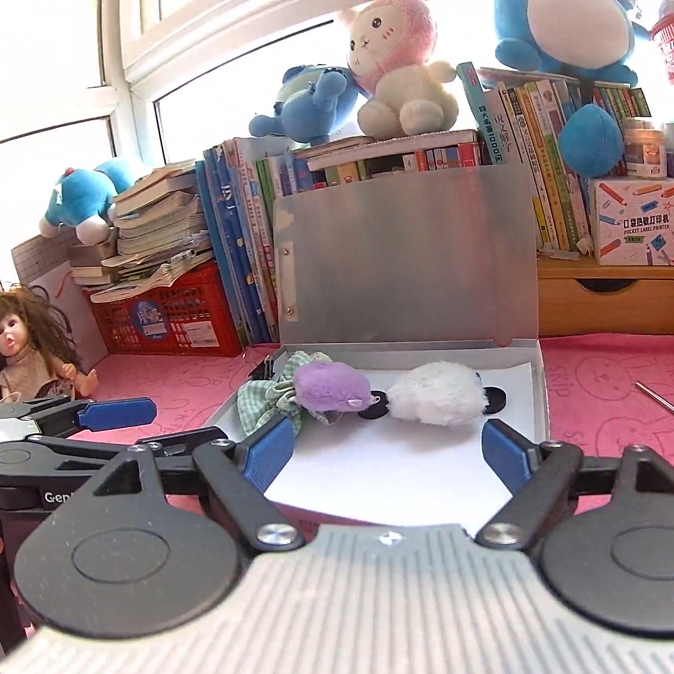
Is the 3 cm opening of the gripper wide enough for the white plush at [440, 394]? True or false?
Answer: false
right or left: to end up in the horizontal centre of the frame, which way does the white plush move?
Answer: left
